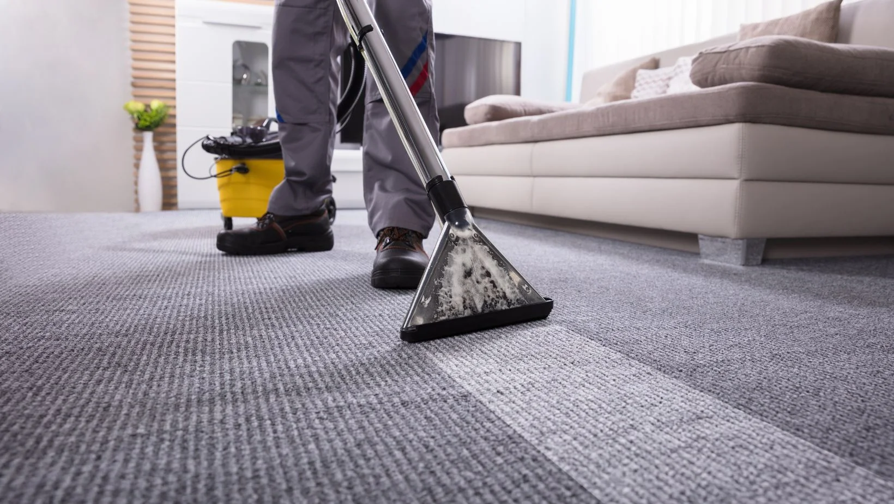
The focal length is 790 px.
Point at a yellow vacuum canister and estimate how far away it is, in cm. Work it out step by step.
Pixel: (246, 186)
Endpoints: (221, 210), (282, 159)
Size in pixels = √((282 - 221)² + (210 - 159)²) = 80 px
Real size ≈ 27.1 cm
Distance = focal length × real size / size in pixels = 790 × 27.1 / 80 = 267.6 cm
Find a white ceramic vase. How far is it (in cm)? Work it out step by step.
Pixel: (149, 177)
Endpoints: (148, 132), (150, 211)
Size in pixels = √((150 - 148)² + (211 - 132)²) = 79 px
Real size ≈ 42.0 cm
Distance = focal length × real size / size in pixels = 790 × 42.0 / 79 = 420.0 cm
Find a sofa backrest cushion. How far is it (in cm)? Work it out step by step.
Pixel: (509, 108)
Endpoints: (464, 112), (579, 104)
Size in pixels = √((579 - 464)² + (112 - 104)²) = 115 px
Real size ≈ 48.9 cm
Distance = focal length × real size / size in pixels = 790 × 48.9 / 115 = 335.9 cm
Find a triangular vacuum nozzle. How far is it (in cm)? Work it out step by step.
Pixel: (469, 287)
Endpoints: (413, 299), (522, 277)
Size in pixels = √((522 - 413)² + (299 - 277)²) = 111 px
Real size ≈ 19.1 cm
Distance = focal length × real size / size in pixels = 790 × 19.1 / 111 = 135.9 cm
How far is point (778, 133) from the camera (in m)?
2.077
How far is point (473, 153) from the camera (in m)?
3.392
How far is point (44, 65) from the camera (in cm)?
423.9
